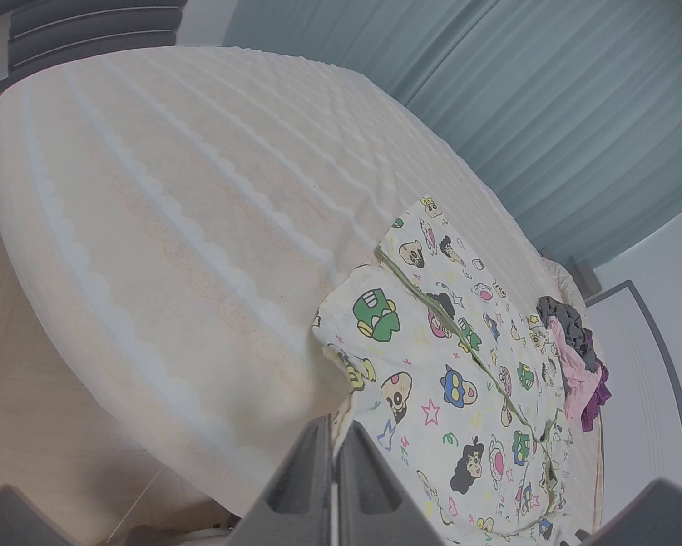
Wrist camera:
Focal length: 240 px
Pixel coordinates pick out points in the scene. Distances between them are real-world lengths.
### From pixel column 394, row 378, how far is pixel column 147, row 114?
37.9 centimeters

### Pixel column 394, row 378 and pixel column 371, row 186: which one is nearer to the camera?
pixel column 394, row 378

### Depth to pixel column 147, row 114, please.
19.8 centimeters

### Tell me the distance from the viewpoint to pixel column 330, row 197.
27.4 centimeters

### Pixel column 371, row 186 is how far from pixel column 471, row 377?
28.7 centimeters

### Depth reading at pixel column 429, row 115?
125.9 centimeters

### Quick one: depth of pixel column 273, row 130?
29.8 centimeters

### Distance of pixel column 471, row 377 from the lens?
22.2 centimeters

